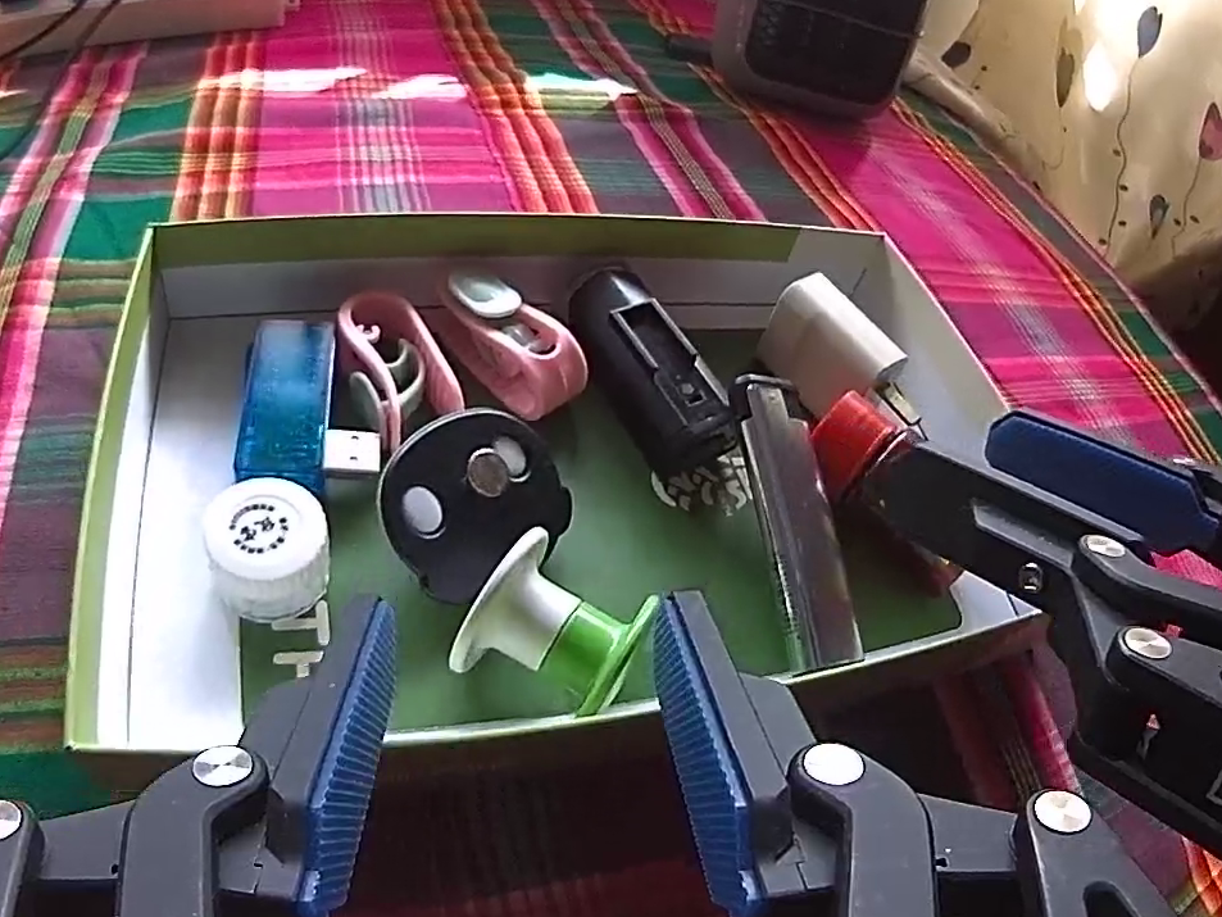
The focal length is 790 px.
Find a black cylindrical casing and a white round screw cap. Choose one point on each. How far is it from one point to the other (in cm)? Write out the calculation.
Black cylindrical casing: at (650, 386), depth ~ 21.0 cm
White round screw cap: at (266, 553), depth ~ 15.6 cm
Difference in the image plane ~ 9.5 cm
Depth difference = 21.0 - 15.6 = 5.4 cm
Total distance = sqrt(difference in the image plane**2 + depth difference**2) = sqrt(9.5**2 + 5.4**2) = 10.9 cm
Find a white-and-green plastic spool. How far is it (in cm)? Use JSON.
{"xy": [548, 630], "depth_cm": 14.8}
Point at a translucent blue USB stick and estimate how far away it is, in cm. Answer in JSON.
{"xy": [287, 402], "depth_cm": 18.8}
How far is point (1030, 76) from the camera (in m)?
0.52
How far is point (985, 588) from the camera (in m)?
0.20
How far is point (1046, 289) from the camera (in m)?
0.34
